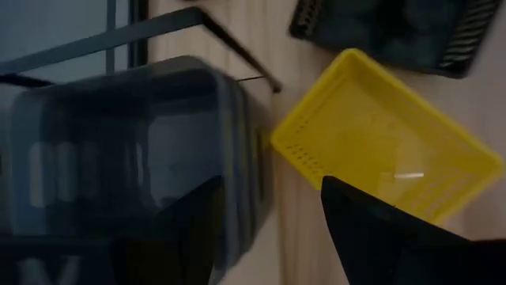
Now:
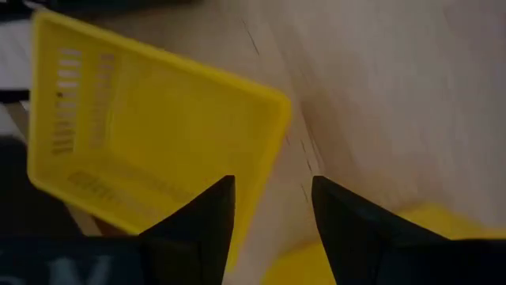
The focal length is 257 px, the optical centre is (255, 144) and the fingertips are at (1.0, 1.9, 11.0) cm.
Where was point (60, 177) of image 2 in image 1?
[285, 146]
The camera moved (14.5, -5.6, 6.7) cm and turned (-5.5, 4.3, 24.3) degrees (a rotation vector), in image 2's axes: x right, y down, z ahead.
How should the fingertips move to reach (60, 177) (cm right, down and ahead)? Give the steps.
Same point in image 1: (285, 146)
Lens distortion: small
With the camera's turn undone = (285, 146) rotated by (5.5, -4.3, -24.3) degrees = (259, 114)
Parallax in x = 259 - 60 = 199 px
Pixels from centre = 259 - 255 = 4 px
Depth = (focal length × move right - pixels from centre × move ahead) / parallax = (257 × 14.5 - 4 × 6.7) / 199 = (3726.5 - 26.8) / 199 = 3699.7 / 199 = 18.6 cm
Right of the camera ≈ -14.3 cm
Down from the camera ≈ 2.4 cm
From the fingertips = (right, down, depth) - fingertips = (-14.3, 2.4, 18.6) - (1.0, 1.9, 11.0) = (-15.3, 0.5, 7.6) cm
Between the fingers? no
